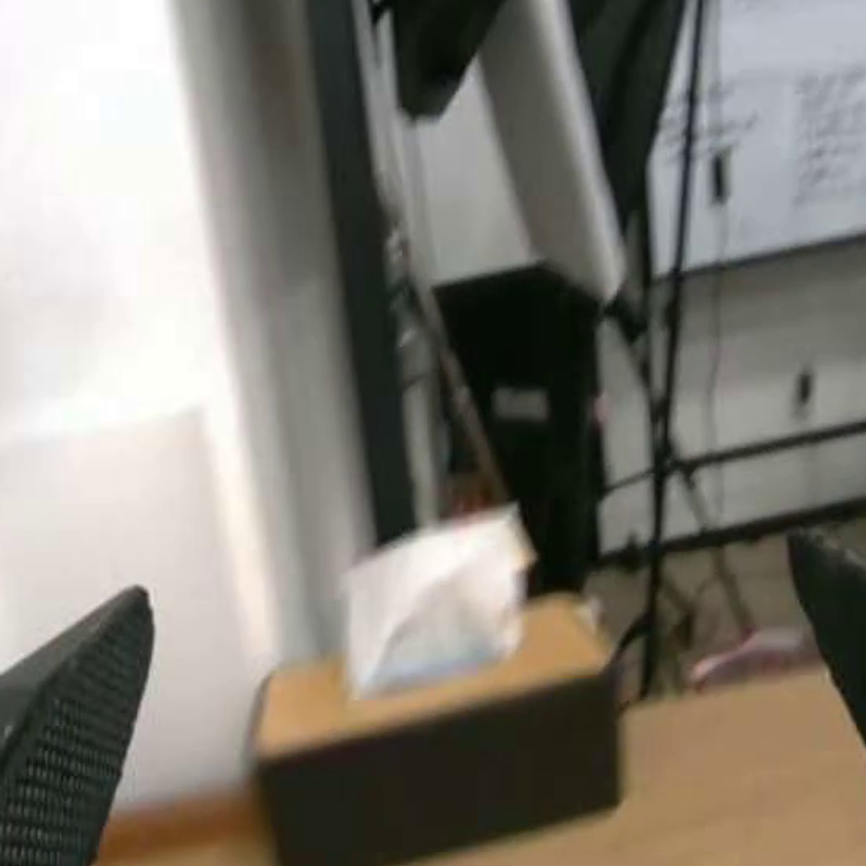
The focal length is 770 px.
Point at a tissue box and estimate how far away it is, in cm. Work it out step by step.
Pixel: (434, 734)
Opposite edges: (256, 790), (617, 694)
Size in the image = sqrt((617 - 256)^2 + (790 - 694)^2) = 374 px
Physical size ≈ 22.6 cm
Distance from the camera = focal length * physical size / size in the image = 770 * 22.6 / 374 = 46.5 cm
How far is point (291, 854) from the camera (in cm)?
47.4
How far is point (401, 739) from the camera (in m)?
0.466
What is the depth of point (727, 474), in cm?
265.0
